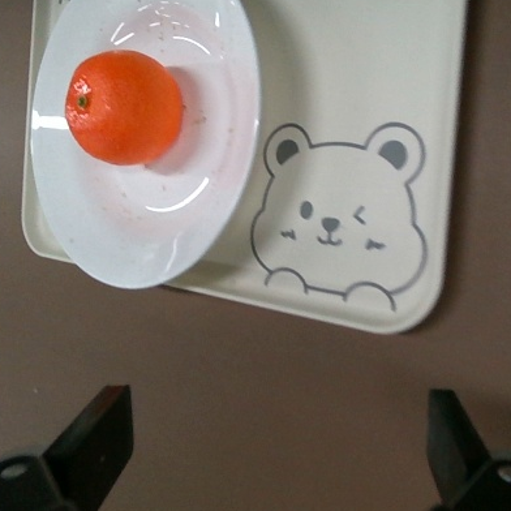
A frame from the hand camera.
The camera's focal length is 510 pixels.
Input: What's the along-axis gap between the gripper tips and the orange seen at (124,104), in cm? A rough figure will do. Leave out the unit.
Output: 15
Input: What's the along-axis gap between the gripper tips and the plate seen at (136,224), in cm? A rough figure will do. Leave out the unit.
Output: 22
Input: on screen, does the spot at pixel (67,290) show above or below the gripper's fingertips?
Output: above
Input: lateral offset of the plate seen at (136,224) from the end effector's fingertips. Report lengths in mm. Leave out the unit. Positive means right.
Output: -122
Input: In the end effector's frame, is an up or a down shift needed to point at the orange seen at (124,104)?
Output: up
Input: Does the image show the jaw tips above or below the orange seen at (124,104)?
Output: below
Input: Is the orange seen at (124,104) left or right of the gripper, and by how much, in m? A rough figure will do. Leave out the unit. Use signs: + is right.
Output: -0.10
